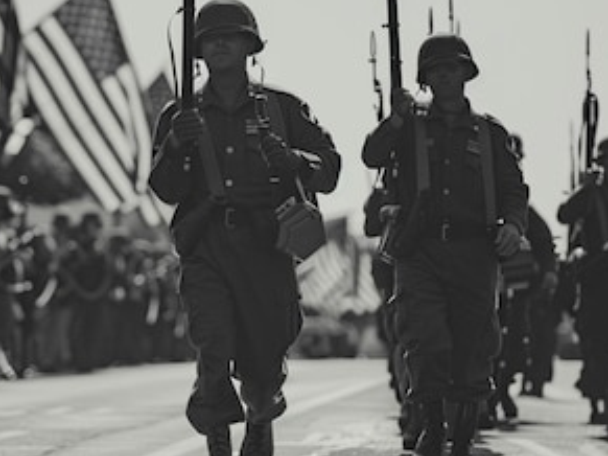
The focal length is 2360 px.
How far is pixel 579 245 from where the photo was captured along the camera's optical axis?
1555cm

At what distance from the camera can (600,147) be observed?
15.4m

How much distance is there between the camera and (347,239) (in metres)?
70.7

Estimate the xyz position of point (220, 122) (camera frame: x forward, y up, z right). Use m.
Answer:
(9.74, 0.43, -0.34)

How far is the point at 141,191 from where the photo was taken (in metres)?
38.3

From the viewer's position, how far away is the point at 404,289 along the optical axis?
428 inches

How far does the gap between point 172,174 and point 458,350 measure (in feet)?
6.05

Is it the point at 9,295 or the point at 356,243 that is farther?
the point at 356,243

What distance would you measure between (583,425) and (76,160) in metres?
18.4

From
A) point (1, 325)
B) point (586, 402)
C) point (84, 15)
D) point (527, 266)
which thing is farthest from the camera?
point (84, 15)

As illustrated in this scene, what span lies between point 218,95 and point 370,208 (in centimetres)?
320

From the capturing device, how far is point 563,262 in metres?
16.6

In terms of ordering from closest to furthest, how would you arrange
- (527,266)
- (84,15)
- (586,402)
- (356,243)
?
(527,266) < (586,402) < (84,15) < (356,243)

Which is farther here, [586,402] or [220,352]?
[586,402]

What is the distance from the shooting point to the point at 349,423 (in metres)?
15.8

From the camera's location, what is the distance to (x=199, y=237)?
9.69m

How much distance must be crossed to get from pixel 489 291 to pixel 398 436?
11.7ft

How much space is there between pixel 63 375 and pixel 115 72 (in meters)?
7.39

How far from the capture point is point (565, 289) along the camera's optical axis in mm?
17039

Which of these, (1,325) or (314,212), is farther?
(1,325)

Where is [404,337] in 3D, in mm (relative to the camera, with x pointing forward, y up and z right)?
(10853, -502, 458)

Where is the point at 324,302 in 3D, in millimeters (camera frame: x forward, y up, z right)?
(64165, -2009, 564)

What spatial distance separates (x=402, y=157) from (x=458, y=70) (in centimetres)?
48
